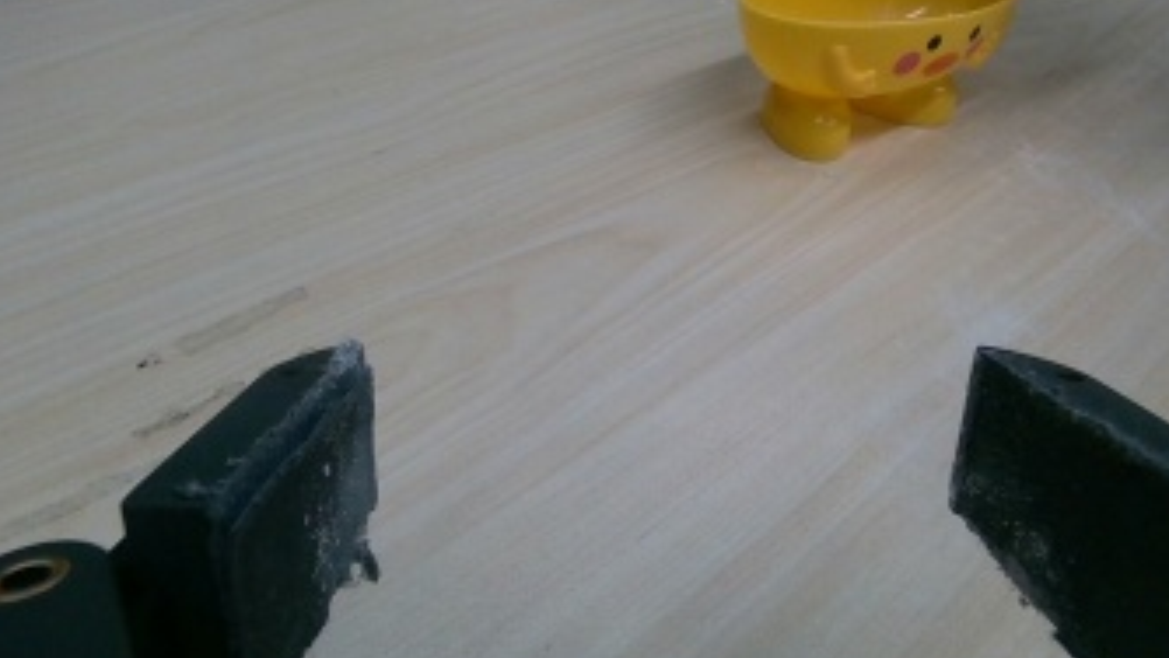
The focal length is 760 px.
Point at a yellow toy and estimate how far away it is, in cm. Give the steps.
Location: (869, 33)
Edges: (761, 67), (1013, 6)
Apparent size = sqrt((1013 - 761)^2 + (67 - 6)^2) = 259 px
True size ≈ 9.8 cm
Depth = focal length * true size / apparent size = 760 * 9.8 / 259 = 28.8 cm
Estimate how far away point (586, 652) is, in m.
0.170
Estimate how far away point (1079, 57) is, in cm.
38.1
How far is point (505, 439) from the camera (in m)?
0.208
